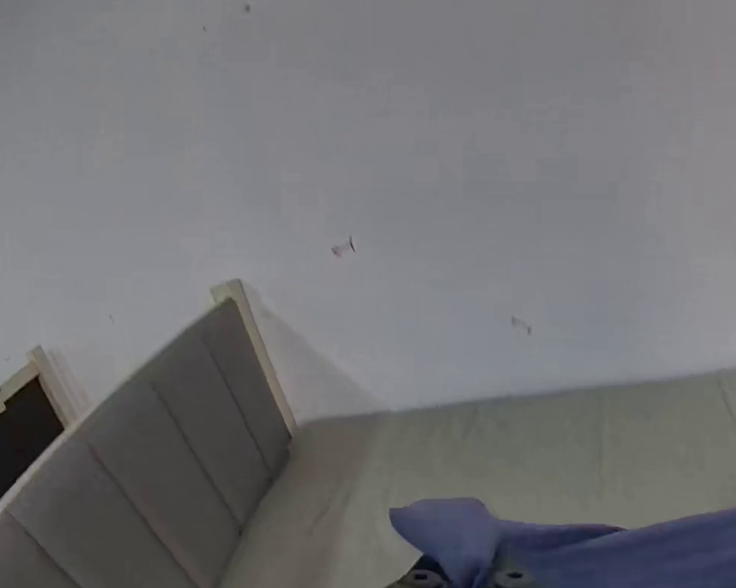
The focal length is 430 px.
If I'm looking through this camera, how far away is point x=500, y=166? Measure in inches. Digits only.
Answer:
29.7
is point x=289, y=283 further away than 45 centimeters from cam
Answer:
yes
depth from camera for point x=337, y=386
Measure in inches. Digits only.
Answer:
39.2
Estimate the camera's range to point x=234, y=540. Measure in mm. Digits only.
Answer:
692
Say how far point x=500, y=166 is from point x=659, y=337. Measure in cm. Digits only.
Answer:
49.7
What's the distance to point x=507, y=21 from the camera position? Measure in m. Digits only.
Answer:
0.659
